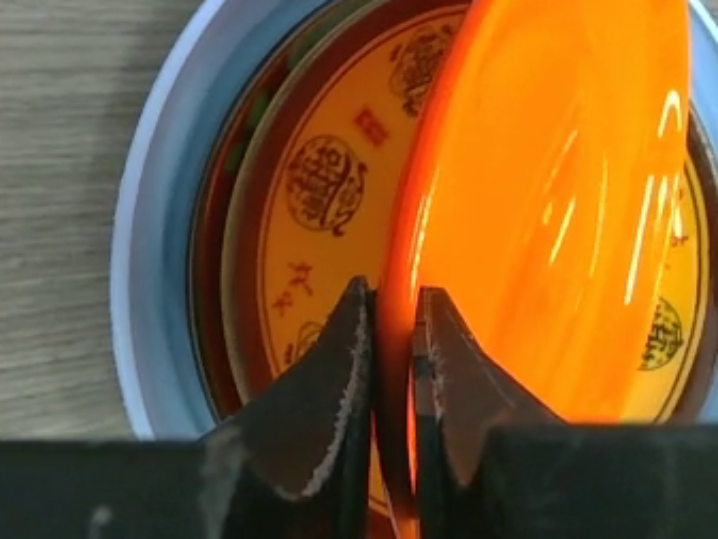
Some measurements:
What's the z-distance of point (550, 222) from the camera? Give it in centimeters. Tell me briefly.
From the lens, point (550, 222) is about 20.0 centimeters away.
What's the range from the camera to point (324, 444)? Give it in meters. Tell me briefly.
In this image, the depth of point (324, 444) is roughly 0.081 meters.
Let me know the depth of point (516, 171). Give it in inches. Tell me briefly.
The z-distance from the camera to point (516, 171) is 7.4 inches.
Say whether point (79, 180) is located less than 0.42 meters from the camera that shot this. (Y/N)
Y.
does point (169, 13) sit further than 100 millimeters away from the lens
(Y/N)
Y.
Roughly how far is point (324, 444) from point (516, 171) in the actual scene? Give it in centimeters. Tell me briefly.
Going straight from point (324, 444) to point (516, 171) covers 11.9 centimeters.
